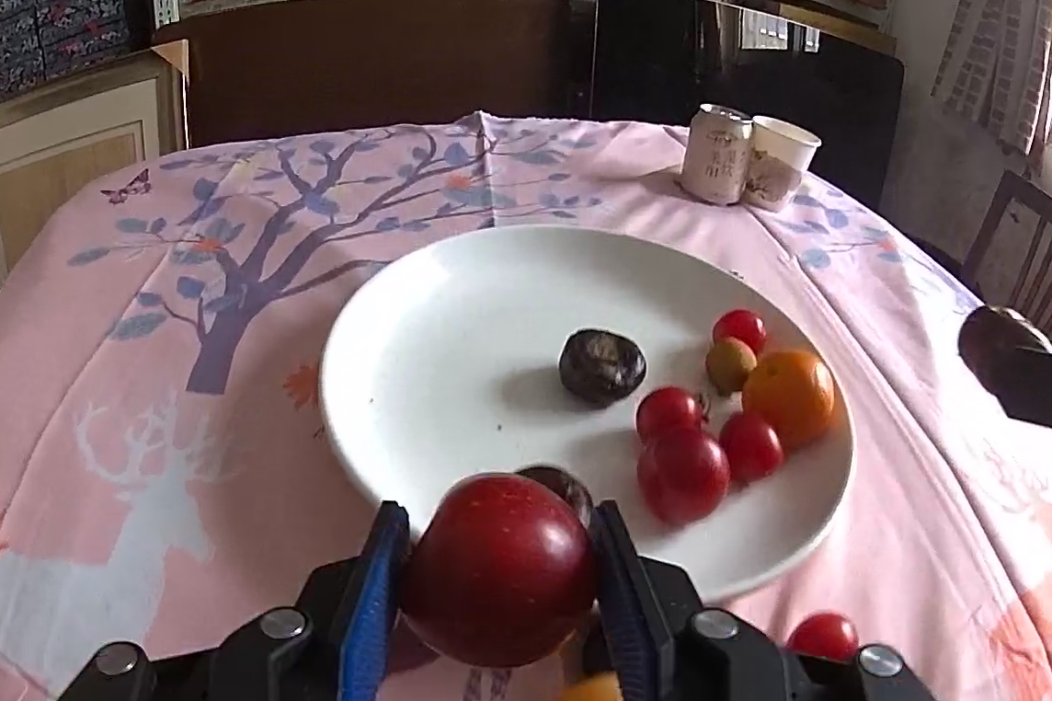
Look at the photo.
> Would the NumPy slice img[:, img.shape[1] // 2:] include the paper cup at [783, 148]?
Yes.
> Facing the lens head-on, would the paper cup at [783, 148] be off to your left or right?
Left.
